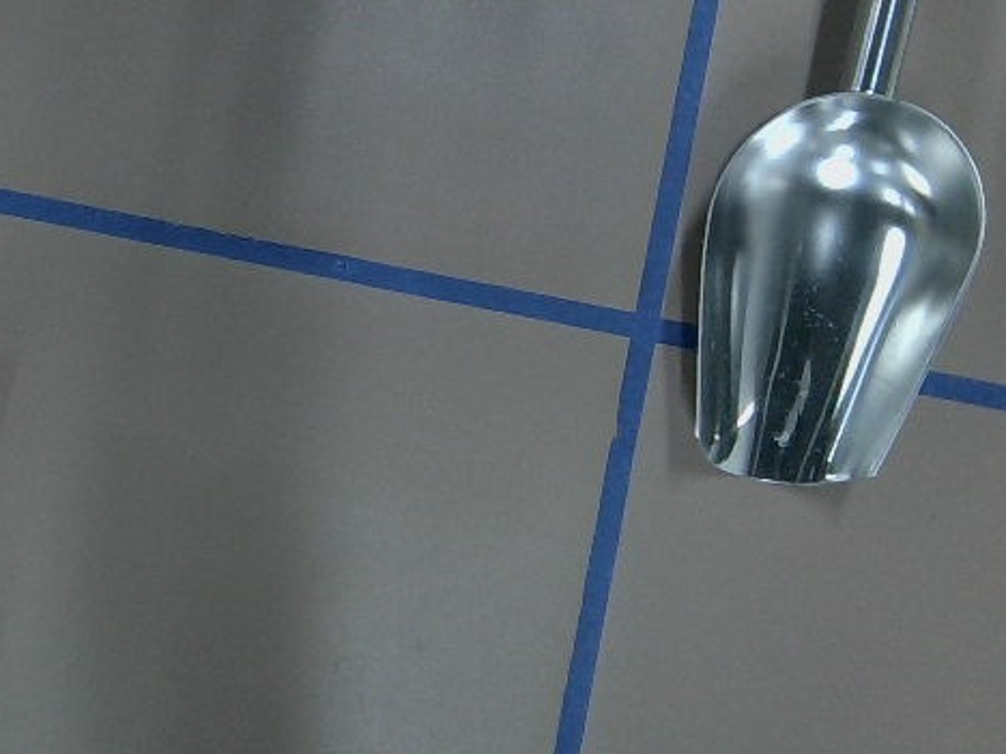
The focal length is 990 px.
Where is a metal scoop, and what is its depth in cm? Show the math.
Position in the image: (848, 209)
Edges: (768, 124), (982, 214)
Span in the image = √((982 − 768)² + (214 − 124)²) = 232 px
Physical span ≈ 8.0 cm
Depth = focal length × physical span ÷ span in the image = 990 × 8.0 ÷ 232 = 34.1 cm
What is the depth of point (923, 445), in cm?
38.8
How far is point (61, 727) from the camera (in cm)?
38.1
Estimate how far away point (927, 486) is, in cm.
38.7
